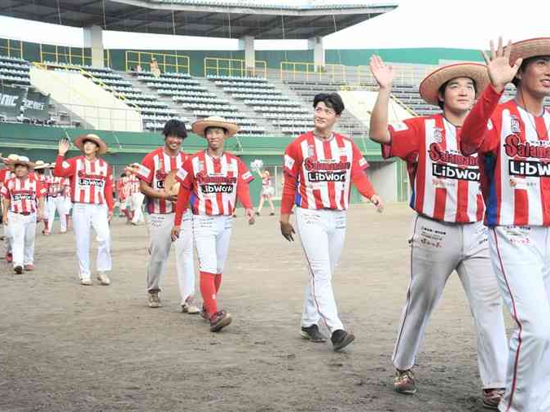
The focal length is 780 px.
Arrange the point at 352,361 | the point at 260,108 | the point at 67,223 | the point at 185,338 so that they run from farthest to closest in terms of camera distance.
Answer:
the point at 260,108, the point at 67,223, the point at 185,338, the point at 352,361

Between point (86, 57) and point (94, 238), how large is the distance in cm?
2702

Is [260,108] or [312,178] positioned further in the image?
[260,108]

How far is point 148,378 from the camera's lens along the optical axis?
5.43 meters

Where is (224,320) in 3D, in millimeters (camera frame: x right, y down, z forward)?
(-463, 1049, 7161)

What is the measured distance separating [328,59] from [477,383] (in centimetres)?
5151

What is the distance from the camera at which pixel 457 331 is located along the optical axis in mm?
6930

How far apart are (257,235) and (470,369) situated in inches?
581

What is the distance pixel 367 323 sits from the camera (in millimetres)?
7474

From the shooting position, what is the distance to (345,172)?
688cm

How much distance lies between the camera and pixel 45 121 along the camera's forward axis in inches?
1263

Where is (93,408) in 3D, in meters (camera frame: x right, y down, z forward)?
(-1.08, 1.20, 4.66)

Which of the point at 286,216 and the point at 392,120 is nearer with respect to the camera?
the point at 286,216

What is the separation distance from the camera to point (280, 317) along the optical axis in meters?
7.97

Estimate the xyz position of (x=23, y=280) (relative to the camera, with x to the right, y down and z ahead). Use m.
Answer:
(-3.83, 1.13, 11.94)

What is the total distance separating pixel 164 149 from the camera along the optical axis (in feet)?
30.6

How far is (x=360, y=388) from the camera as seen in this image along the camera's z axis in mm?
5054

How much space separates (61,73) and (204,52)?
1439cm

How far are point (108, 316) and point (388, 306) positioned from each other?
3.00 meters

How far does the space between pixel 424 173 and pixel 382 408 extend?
148 cm

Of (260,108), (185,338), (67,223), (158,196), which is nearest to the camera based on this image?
(185,338)

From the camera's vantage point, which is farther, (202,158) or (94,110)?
(94,110)

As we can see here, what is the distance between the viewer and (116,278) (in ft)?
39.4
